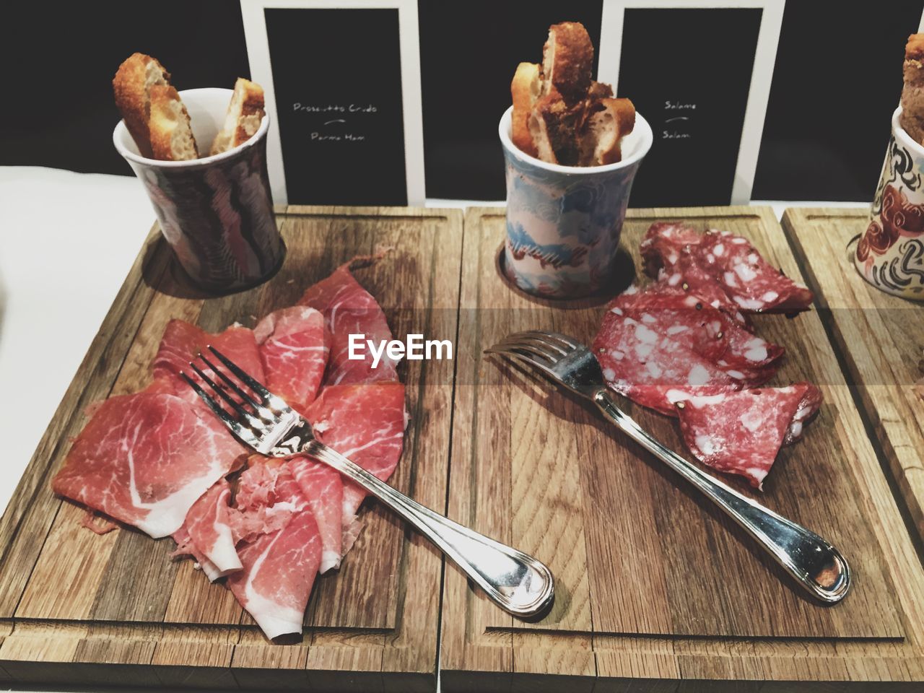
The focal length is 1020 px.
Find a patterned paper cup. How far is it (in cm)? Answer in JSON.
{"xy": [213, 200], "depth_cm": 46.3}
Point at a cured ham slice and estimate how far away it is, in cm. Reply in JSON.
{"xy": [146, 461], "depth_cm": 41.7}
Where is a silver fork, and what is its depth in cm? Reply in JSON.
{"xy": [452, 538], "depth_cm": 39.1}
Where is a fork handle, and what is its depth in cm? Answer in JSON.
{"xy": [752, 517], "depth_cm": 39.2}
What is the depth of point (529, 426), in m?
0.438
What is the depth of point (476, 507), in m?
0.410
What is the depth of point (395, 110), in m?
0.529
